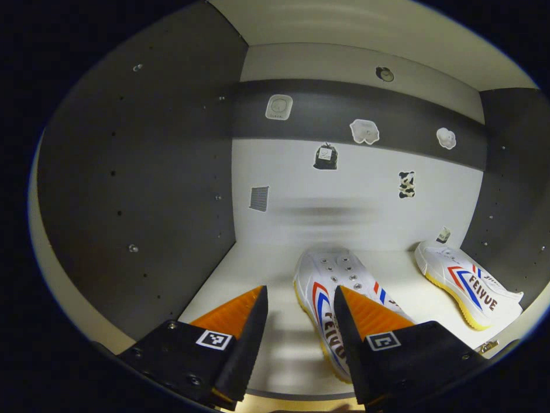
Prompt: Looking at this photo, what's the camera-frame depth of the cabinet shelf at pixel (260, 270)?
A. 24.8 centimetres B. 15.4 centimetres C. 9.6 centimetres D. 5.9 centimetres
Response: A.

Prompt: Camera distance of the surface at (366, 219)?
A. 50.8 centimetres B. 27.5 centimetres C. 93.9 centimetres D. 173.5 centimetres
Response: B.

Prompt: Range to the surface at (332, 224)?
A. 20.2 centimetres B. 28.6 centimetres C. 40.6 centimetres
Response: B.

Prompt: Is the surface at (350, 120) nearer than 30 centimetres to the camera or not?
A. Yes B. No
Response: A.

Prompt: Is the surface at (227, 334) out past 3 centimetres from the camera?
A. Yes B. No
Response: A.

